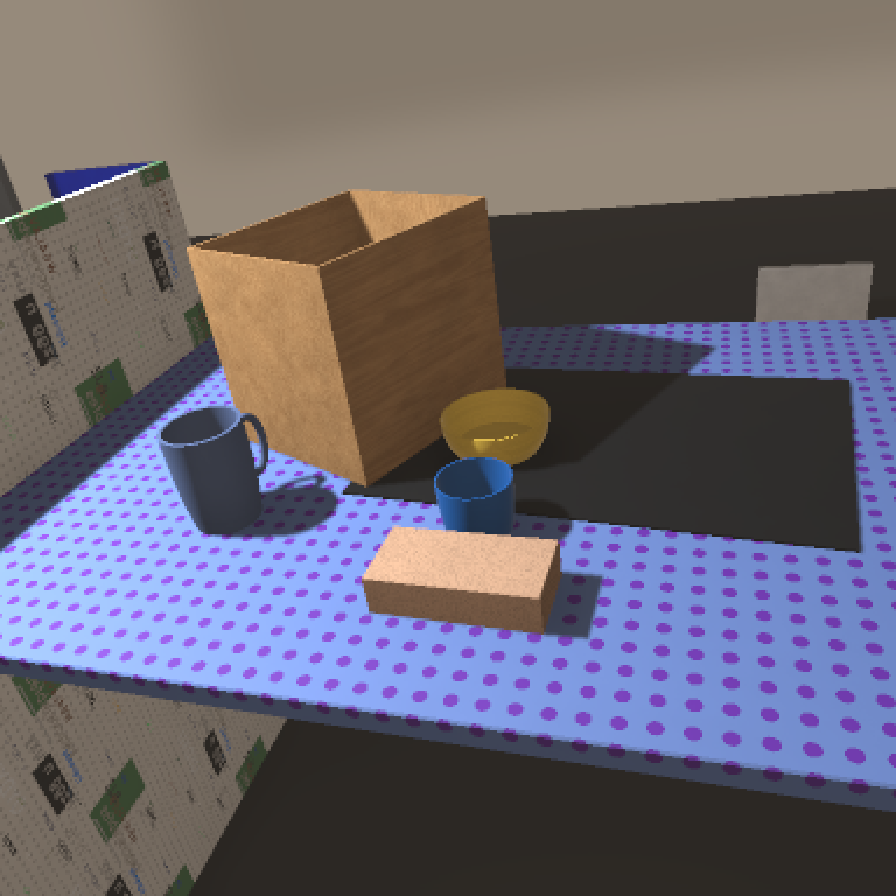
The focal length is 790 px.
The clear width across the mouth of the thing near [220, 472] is 0.08 m.
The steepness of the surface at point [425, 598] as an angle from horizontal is 89°.
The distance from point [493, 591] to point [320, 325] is 0.35 m.
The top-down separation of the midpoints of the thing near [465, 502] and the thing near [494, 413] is 0.16 m.
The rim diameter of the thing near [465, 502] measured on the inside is 0.08 m.
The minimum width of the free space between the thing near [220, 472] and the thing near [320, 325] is 0.04 m.
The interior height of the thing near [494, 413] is 0.04 m.
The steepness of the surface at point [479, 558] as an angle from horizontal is 0°.
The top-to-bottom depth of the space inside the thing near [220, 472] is 0.11 m.
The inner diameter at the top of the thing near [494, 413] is 0.13 m.
